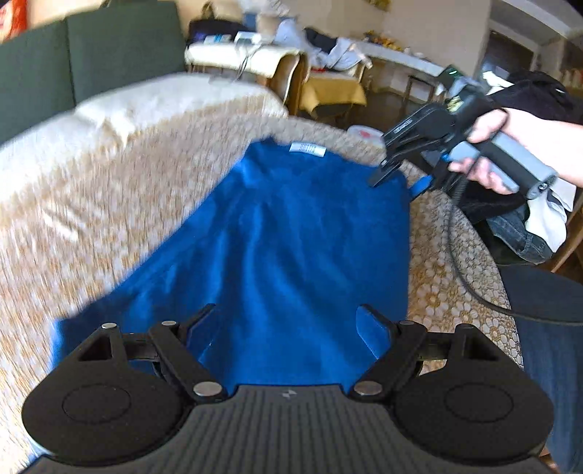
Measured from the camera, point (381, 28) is 256.4 centimeters away.
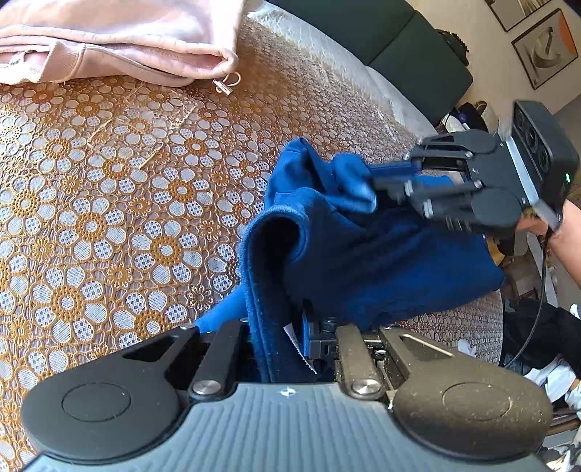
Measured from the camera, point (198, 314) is 14.4 centimeters away.
